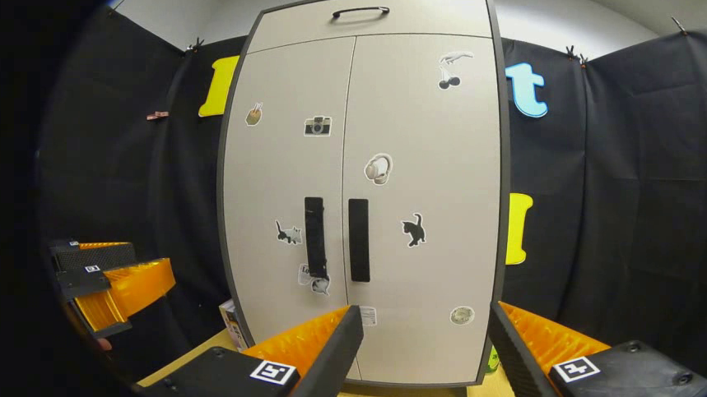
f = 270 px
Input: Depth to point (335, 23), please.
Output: Around 43.0 centimetres
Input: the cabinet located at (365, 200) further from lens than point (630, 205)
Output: No
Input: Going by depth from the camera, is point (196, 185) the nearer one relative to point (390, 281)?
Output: No
